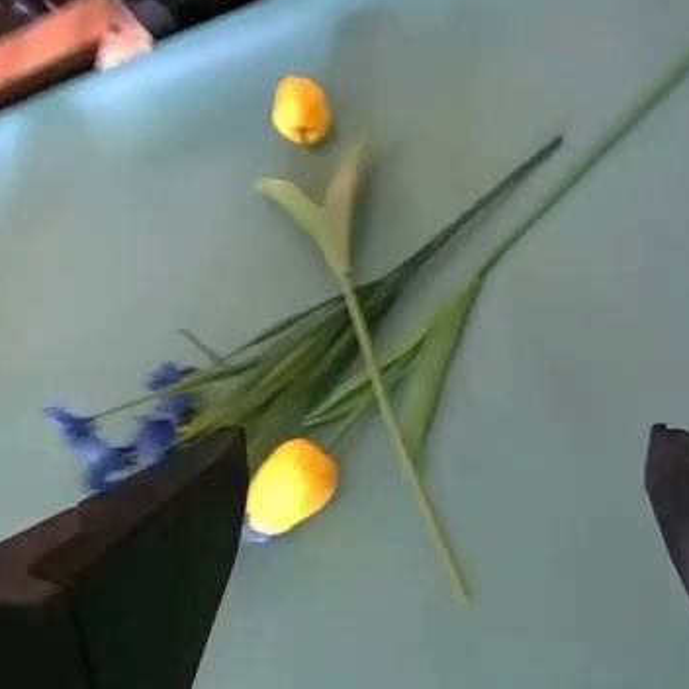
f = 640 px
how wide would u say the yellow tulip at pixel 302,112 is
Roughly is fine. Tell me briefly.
The physical width of the yellow tulip at pixel 302,112 comes out to 4 cm.

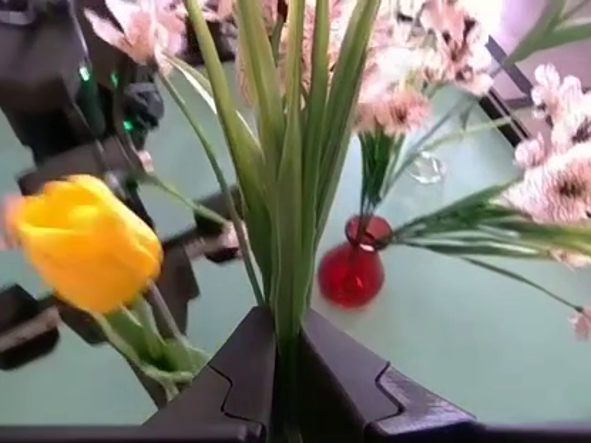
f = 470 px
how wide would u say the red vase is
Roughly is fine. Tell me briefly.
The physical width of the red vase comes out to 6 cm.

